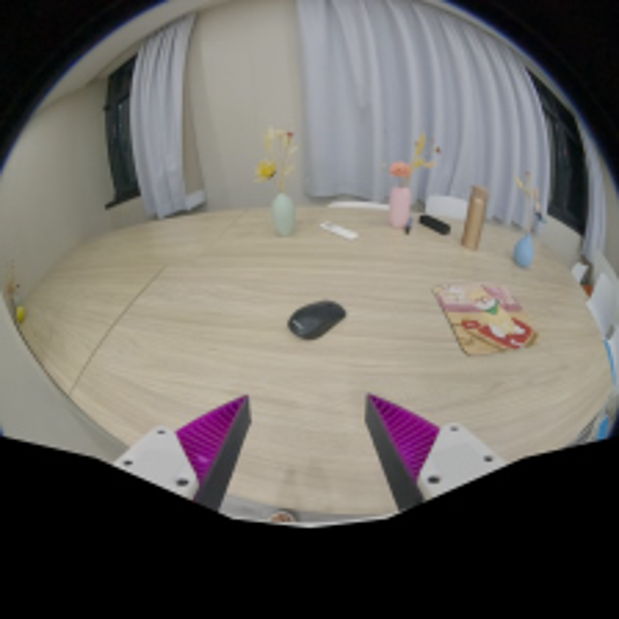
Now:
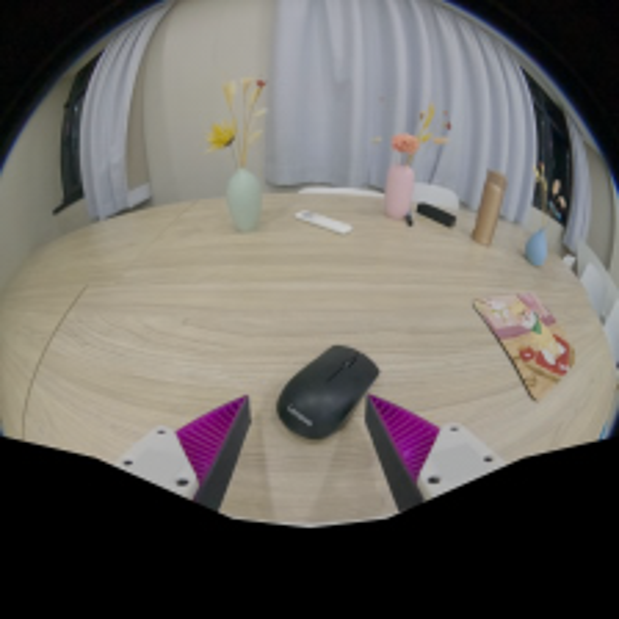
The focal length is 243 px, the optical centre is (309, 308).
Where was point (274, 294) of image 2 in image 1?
[298, 275]
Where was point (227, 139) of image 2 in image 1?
[270, 173]
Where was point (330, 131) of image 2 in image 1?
[357, 150]
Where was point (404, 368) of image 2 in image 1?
[364, 316]
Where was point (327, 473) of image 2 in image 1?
[307, 357]
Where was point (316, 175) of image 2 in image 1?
[346, 188]
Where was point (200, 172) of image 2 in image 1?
[248, 183]
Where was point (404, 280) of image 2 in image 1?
[383, 271]
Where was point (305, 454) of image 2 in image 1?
[298, 347]
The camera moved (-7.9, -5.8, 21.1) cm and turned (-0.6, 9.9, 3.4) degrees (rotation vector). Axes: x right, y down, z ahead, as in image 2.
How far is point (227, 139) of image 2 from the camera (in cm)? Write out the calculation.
In image 1: (270, 173)
Lens distortion: too large to triangulate
Depth ≈ 34.6 cm
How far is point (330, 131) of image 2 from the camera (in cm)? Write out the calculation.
In image 1: (357, 150)
Lens distortion: too large to triangulate
Depth ≈ 87.9 cm
